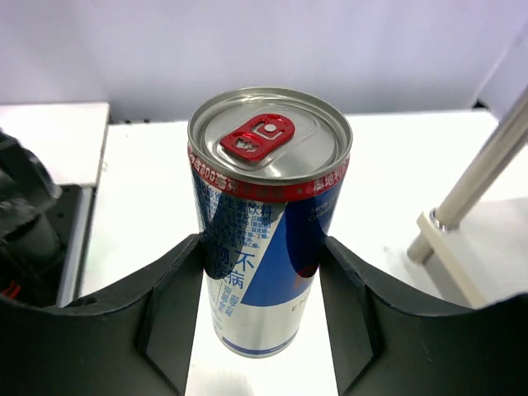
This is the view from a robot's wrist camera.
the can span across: 4.5 centimetres.
